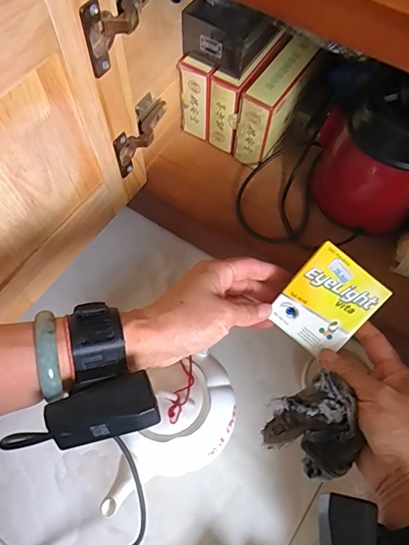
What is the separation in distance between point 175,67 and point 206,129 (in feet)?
0.287

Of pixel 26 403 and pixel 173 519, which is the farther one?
pixel 173 519

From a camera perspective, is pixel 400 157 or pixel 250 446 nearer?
pixel 400 157

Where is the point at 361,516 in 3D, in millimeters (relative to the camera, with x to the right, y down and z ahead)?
(99, 153, 264)

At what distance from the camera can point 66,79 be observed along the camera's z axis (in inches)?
13.33

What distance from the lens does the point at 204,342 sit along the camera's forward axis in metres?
0.311

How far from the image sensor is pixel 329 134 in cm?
47.3

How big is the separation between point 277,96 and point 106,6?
0.686 feet

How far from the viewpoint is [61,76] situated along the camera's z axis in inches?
13.09

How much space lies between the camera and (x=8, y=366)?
26.9cm

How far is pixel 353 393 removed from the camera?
0.316 metres

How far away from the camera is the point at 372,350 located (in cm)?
35.4

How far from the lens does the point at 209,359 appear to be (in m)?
0.478

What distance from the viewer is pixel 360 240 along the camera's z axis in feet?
1.610

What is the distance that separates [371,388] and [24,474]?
39.8cm

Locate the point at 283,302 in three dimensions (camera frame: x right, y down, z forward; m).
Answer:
(0.067, 0.026, 0.358)

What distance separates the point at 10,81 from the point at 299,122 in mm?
383

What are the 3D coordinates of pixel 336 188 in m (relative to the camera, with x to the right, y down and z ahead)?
(0.161, -0.102, 0.512)

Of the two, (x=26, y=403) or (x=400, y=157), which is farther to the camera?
(x=400, y=157)

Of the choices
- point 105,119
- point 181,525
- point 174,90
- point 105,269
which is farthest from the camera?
point 105,269

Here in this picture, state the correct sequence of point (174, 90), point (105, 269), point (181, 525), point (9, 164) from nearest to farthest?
1. point (9, 164)
2. point (181, 525)
3. point (174, 90)
4. point (105, 269)

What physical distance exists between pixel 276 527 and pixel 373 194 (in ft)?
1.290

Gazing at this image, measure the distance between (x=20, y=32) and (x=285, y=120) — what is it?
0.333 meters
